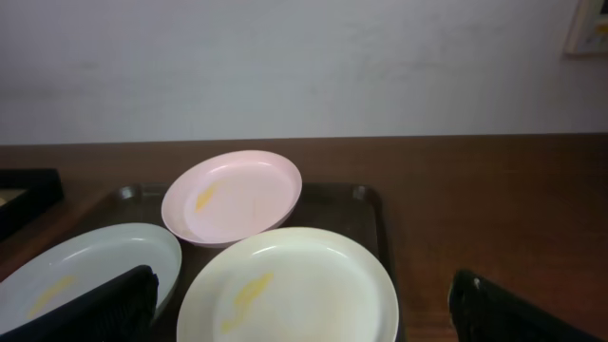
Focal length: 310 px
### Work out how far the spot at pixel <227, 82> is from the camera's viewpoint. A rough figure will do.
approximately 60cm

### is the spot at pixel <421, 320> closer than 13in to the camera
yes

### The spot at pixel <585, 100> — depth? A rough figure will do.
approximately 54cm

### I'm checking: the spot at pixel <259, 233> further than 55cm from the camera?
no

